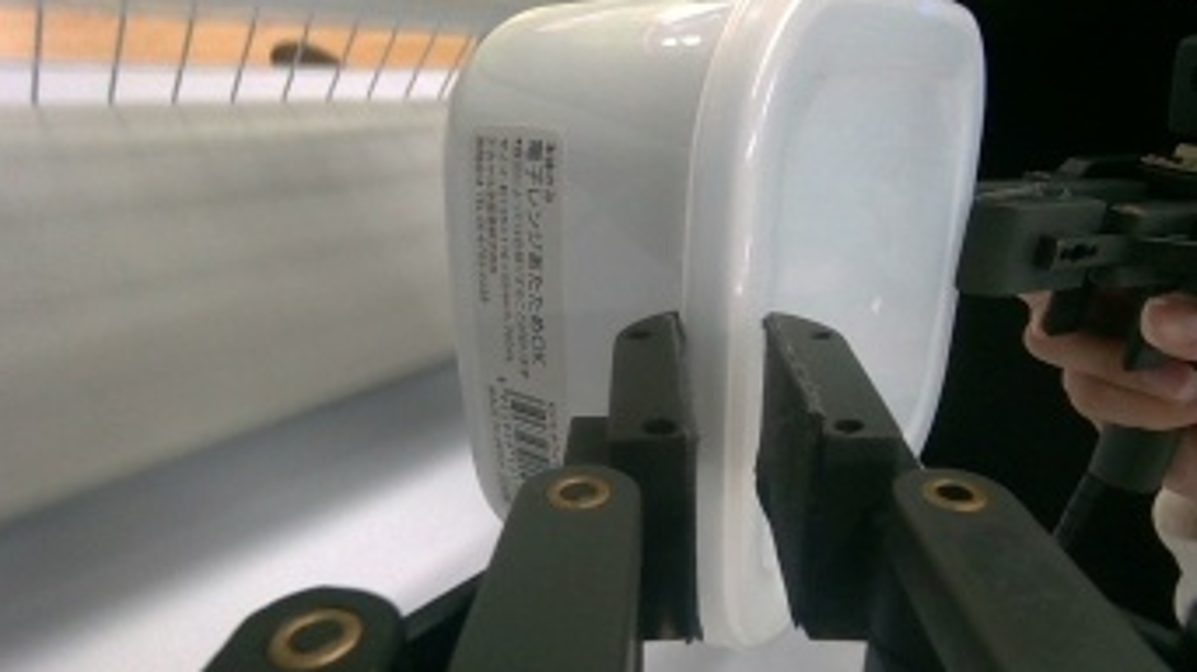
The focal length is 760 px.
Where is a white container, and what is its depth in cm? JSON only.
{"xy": [712, 145], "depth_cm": 11.8}
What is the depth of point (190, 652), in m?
0.242
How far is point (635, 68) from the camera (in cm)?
13.8
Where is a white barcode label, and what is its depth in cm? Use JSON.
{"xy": [519, 155], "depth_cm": 15.9}
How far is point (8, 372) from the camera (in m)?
0.242
